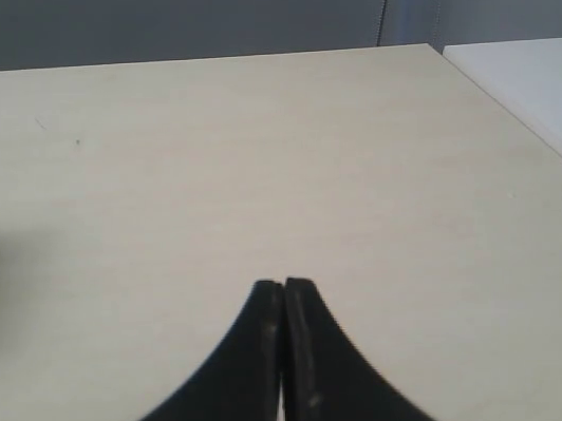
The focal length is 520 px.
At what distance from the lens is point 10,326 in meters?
0.34

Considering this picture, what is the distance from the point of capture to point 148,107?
572mm

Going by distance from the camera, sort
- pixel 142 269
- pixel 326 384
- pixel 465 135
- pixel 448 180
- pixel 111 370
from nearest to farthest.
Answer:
1. pixel 326 384
2. pixel 111 370
3. pixel 142 269
4. pixel 448 180
5. pixel 465 135

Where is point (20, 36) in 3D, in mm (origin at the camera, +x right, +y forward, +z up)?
(-434, 864, 291)

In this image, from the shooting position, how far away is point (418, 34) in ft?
3.35

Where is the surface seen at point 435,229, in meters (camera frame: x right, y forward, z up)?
(0.127, 0.428, -0.015)

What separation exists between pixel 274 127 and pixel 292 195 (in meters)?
0.12

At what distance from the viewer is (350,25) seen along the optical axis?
3.233 feet

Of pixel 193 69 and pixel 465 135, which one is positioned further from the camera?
pixel 193 69

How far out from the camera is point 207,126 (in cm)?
54.4

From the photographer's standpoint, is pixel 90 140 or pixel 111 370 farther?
pixel 90 140

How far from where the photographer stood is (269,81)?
2.067ft

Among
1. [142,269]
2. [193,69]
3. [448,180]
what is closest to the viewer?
[142,269]

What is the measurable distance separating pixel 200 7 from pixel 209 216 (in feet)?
1.95

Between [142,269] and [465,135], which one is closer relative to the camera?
[142,269]

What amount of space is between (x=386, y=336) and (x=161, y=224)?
19.6 cm

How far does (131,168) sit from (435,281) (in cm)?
28.4

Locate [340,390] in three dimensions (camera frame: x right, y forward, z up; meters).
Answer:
(0.008, 0.075, -0.025)

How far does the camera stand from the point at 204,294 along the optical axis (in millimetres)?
369

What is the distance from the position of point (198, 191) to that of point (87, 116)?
18.1 cm

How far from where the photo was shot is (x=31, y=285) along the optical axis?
1.218 ft

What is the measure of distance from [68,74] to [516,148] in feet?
1.69

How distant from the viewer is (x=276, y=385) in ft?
0.27
